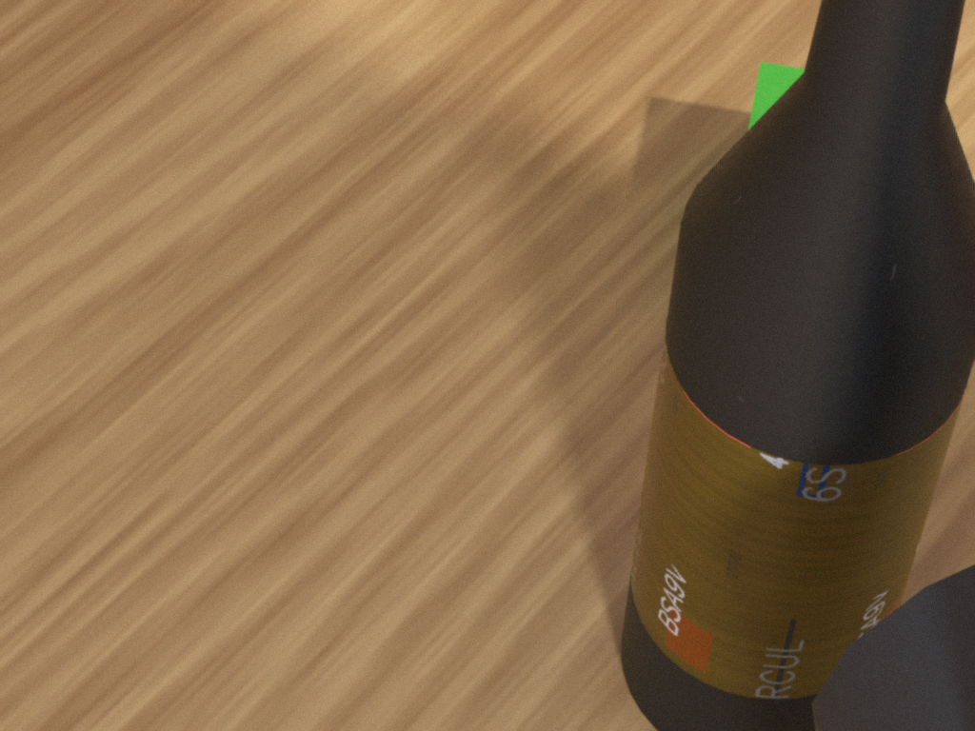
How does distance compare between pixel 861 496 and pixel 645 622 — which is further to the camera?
pixel 645 622

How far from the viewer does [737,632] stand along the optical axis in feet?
2.150

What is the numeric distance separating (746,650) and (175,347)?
23.4 centimetres

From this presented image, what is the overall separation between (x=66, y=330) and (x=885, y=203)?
1.124 feet

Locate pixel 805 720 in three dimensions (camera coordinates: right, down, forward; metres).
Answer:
(0.089, 0.099, 0.690)

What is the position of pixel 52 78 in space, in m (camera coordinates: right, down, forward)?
(-0.154, -0.101, 0.871)

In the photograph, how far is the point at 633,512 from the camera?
2.507 feet

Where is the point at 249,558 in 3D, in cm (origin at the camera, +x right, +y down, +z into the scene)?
(-7.2, 5.9, 74.9)

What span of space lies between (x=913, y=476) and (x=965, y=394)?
0.641 ft

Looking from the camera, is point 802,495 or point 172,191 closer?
point 802,495

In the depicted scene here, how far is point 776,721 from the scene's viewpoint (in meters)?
0.688

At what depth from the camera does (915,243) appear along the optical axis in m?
0.550

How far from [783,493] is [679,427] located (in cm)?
3.2

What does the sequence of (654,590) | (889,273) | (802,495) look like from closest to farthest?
(889,273) → (802,495) → (654,590)

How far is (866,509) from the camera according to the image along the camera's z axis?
2.000 ft

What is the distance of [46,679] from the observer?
0.721 m

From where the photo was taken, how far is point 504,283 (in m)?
0.820

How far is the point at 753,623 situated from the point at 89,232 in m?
0.292

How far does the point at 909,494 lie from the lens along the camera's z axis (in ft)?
2.020

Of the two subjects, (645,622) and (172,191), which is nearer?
(645,622)

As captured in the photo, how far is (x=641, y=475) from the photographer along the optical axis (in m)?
0.773

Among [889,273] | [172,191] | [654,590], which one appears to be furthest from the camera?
[172,191]

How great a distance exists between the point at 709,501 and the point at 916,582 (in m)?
0.154
